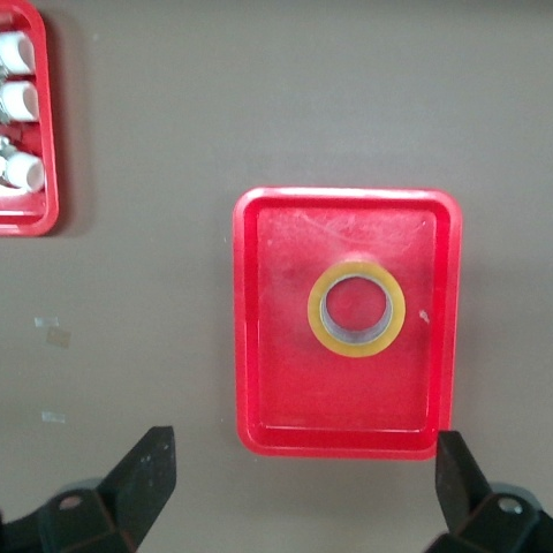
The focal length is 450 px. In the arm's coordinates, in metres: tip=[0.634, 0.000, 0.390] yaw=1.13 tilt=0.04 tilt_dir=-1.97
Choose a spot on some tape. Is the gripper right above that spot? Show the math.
Tape: at (365, 342)
Spot straight below the gripper: (340, 289)
Error right in the image: about 0.030 m
Error up in the image: about -0.055 m
Image right, in the arm's axes = (cos(yaw), sin(yaw)) = (cos(1.13), sin(1.13)) = (0.427, 0.904)
Image up, in the arm's axes = (-sin(yaw), cos(yaw)) = (-0.904, 0.427)
Move = error right * image right + error up * image up = 0.030 * (0.427, 0.904) + (-0.055) * (-0.904, 0.427) = (0.063, 0.004) m
New position = tip + move = (0.634, 0.000) + (0.063, 0.004) = (0.697, 0.004) m
Length of the move = sqrt(0.063^2 + 0.004^2) = 0.063 m
Lined up (within 0.02 m)? 0.063 >= 0.02, so no
